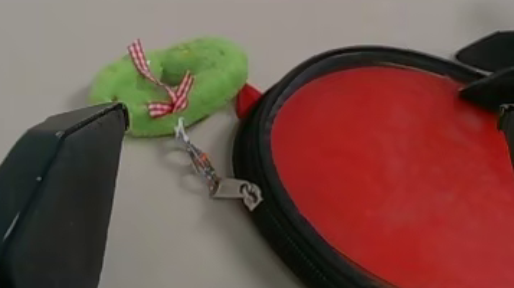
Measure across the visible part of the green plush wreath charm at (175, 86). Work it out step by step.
Physical size ≈ 7.7 cm
Edge pixels: (89, 93), (245, 82)
Size in the image = √((245 − 89)² + (93 − 82)²) = 156 px
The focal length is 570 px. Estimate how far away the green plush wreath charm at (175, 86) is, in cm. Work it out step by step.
Distance from the camera = focal length × physical size / size in the image = 570 × 7.7 / 156 = 28.1 cm
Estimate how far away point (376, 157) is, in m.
0.264
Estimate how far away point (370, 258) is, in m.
0.217
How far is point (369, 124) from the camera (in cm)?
28.2
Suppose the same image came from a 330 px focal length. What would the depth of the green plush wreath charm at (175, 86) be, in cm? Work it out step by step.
Distance from the camera = focal length × physical size / size in the image = 330 × 7.7 / 156 = 16.3 cm
